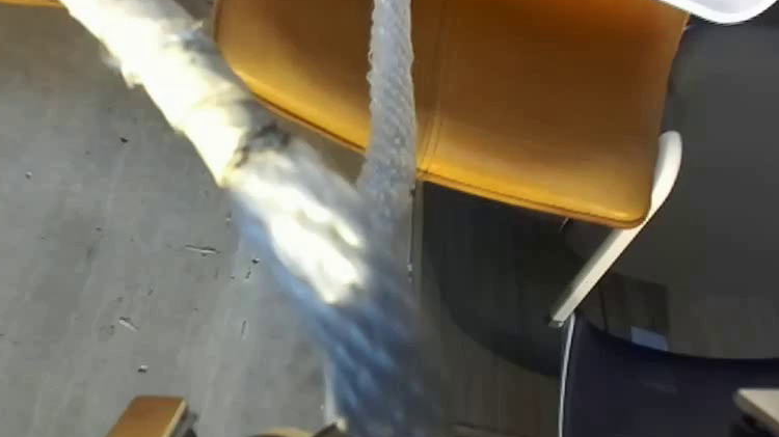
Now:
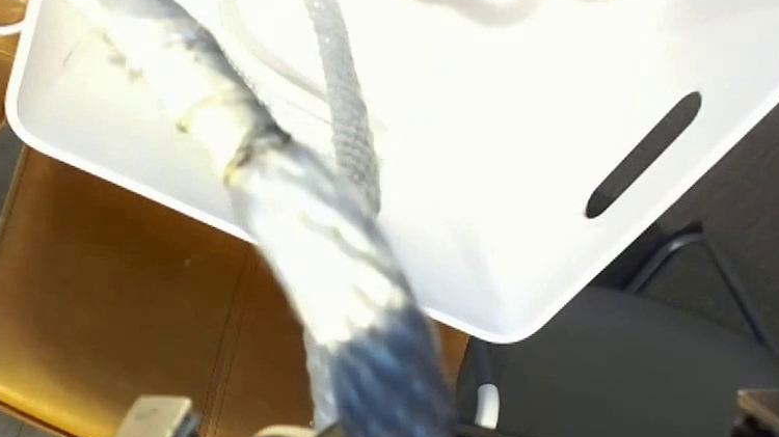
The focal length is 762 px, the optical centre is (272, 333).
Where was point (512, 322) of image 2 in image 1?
[739, 1]
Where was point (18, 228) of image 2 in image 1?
out of view
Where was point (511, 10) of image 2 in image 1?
out of view
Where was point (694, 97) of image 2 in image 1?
out of view
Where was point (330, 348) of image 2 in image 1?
moved
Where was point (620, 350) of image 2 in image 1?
out of view
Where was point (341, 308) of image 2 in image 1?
moved
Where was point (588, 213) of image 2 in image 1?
out of view
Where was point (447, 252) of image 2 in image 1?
out of view
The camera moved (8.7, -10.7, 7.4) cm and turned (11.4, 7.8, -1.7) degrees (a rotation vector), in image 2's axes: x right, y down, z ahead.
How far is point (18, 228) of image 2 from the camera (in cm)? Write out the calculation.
Same point in image 1: out of view, so can't triangulate
Depth by eye: about 54.3 cm
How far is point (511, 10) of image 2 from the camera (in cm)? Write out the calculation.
Same point in image 1: out of view, so can't triangulate
Depth by eye: about 54.2 cm
